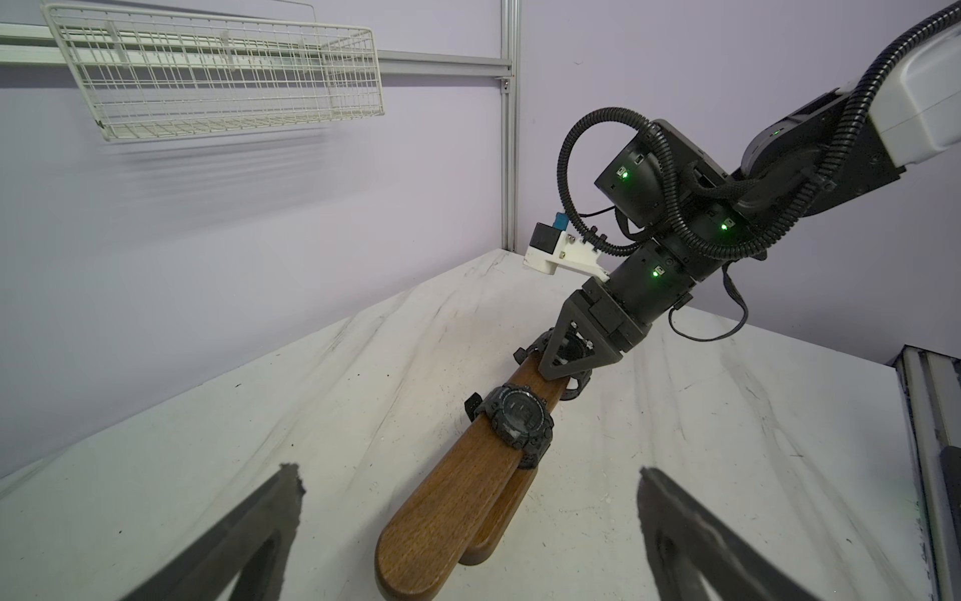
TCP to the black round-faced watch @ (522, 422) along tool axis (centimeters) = 14.9
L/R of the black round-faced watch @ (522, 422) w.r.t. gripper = right
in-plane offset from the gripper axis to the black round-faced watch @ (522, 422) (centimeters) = right by 4.2 and down by 13.1
